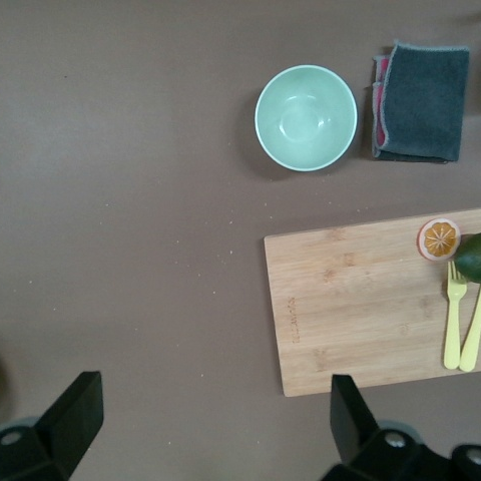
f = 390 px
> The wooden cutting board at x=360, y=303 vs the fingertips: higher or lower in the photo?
The wooden cutting board at x=360, y=303 is higher in the photo.
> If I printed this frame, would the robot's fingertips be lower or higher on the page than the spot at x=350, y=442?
The robot's fingertips are higher in the frame.
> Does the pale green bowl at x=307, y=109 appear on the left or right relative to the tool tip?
Right.
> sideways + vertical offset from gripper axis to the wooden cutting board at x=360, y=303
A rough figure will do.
It's 0.17 meters right and 0.07 meters down.
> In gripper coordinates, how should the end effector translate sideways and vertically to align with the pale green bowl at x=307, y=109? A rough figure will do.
Shift 0.09 meters right and 0.19 meters up.
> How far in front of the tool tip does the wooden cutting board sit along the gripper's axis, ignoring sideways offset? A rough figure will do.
I'd say 0.37 meters.
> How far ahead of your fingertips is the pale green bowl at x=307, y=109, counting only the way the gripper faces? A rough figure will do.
0.35 meters more.
